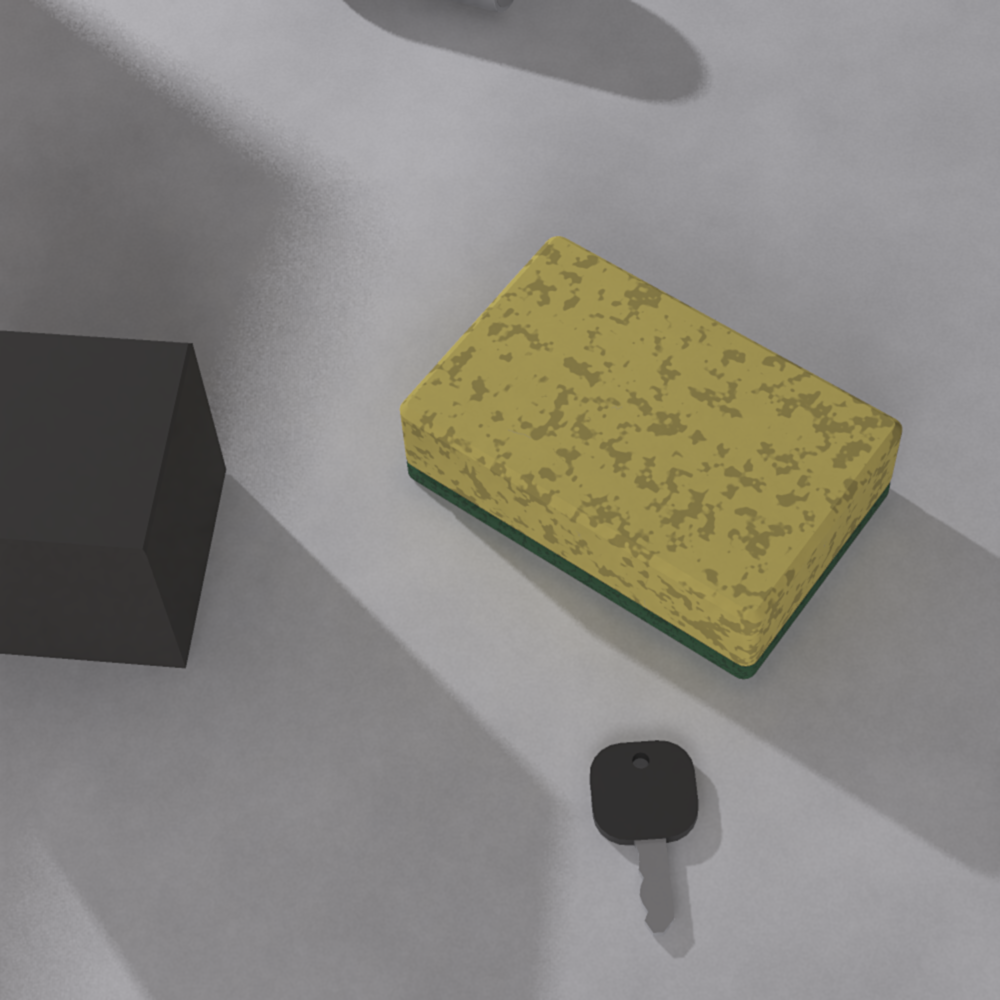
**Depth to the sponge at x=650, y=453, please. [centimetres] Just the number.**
50.6

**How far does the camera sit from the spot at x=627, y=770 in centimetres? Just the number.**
49.4

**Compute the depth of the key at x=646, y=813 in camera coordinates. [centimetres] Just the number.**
48.8

